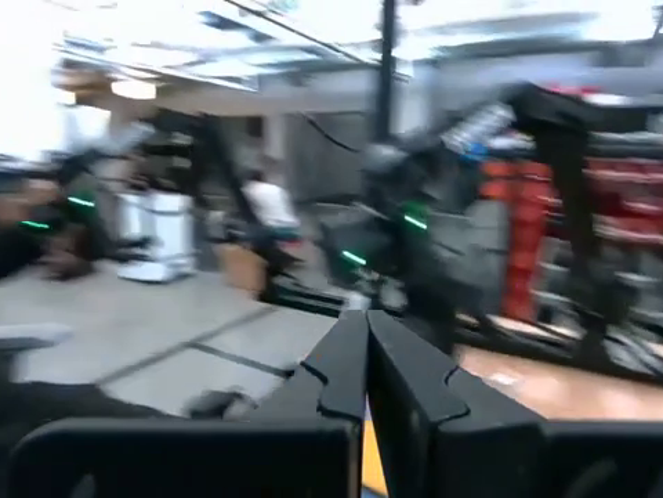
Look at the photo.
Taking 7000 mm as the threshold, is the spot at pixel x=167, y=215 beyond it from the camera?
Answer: no
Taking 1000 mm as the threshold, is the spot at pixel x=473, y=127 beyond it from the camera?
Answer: no
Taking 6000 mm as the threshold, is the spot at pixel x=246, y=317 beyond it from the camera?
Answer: no
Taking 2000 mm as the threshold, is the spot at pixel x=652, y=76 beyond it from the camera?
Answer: yes
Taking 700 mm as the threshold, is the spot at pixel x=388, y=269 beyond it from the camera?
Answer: no
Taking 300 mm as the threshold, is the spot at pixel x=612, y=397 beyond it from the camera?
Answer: yes
